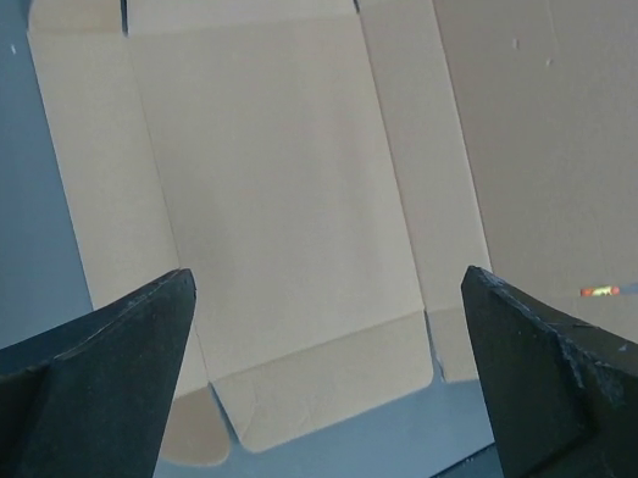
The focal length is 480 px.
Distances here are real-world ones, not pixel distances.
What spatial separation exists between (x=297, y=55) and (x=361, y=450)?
0.337 m

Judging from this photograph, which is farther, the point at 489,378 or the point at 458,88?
the point at 458,88

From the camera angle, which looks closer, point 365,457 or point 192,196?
point 192,196

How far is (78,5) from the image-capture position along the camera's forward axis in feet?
1.028

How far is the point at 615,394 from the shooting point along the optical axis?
2.79 inches

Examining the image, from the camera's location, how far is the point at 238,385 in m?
0.352

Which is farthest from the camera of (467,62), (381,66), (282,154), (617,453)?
(467,62)

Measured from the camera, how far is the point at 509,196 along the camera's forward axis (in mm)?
494

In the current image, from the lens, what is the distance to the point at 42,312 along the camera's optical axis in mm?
291

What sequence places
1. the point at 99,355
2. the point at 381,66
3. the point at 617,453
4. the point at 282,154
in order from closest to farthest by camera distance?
1. the point at 617,453
2. the point at 99,355
3. the point at 282,154
4. the point at 381,66

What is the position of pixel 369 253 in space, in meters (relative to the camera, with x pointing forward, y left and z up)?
(0.423, -0.044, -0.012)

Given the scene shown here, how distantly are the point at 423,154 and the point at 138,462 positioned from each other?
409 millimetres

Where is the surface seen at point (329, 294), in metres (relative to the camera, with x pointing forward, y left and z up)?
(0.399, -0.009, -0.046)

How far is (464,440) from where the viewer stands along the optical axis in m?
0.465

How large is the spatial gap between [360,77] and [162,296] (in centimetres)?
35.9

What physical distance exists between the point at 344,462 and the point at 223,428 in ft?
0.366

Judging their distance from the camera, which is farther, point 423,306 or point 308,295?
point 423,306

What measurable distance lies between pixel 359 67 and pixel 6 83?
0.280m

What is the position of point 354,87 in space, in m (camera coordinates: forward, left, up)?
(0.430, -0.032, 0.139)

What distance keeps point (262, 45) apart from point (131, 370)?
1.101 feet

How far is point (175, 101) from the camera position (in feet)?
1.128

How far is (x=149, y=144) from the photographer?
33.2 cm

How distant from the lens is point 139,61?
0.332 meters
